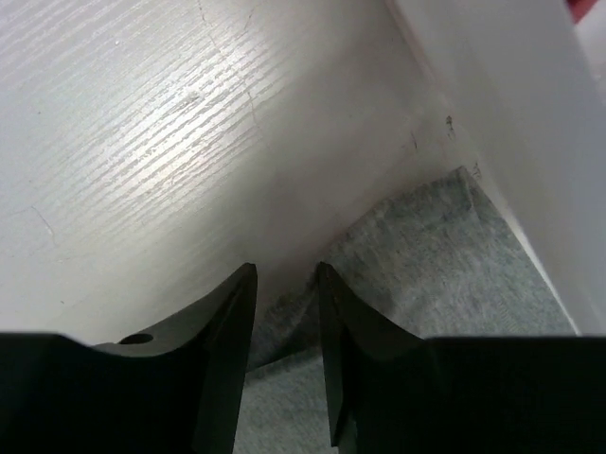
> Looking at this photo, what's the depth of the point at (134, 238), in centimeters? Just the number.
14.2
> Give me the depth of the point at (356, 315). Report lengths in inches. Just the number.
3.7
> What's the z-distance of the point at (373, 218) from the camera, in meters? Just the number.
0.149
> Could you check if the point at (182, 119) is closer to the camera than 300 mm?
Yes
